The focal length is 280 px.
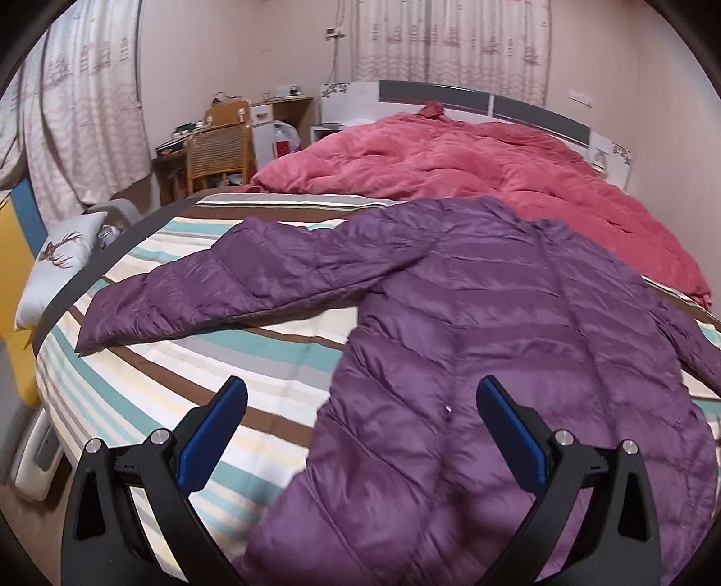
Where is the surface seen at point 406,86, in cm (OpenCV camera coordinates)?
(38.5, -171.4, 170.8)

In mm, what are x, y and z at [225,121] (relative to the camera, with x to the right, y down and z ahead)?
(-938, -1267, 1484)

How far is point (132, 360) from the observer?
0.223m

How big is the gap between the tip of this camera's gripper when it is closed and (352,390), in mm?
61

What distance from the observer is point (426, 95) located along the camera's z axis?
5.589ft

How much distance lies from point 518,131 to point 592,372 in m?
1.969

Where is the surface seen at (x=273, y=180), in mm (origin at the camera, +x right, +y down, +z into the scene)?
(-205, -292, 606)

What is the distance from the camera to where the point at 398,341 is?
22.7 cm

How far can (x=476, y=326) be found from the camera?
240 millimetres

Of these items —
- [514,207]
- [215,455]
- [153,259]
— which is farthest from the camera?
[514,207]

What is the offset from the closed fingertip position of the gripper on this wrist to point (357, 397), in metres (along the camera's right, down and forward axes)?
(-0.001, 0.030, 0.051)

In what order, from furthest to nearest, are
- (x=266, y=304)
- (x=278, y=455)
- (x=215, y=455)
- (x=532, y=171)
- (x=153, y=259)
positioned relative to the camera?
(x=532, y=171) > (x=153, y=259) > (x=266, y=304) > (x=278, y=455) > (x=215, y=455)

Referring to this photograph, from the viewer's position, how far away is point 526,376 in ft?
0.590

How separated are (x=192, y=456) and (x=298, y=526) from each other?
0.287 feet

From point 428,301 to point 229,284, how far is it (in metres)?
0.210

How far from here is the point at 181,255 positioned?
37.3 cm

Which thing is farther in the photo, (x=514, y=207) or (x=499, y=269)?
(x=514, y=207)

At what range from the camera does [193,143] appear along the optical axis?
1.074 m

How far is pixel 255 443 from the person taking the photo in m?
0.174

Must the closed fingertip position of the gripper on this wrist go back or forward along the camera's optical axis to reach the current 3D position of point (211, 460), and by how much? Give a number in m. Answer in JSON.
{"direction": "back", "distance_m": 0.060}

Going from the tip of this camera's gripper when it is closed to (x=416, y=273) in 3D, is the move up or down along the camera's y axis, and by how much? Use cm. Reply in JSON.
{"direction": "up", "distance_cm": 6.5}

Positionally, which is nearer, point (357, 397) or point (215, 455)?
point (215, 455)

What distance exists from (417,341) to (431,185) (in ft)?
1.400

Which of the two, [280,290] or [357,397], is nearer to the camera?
[357,397]

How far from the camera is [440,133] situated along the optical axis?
1.135 m

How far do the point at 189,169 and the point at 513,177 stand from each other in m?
1.445
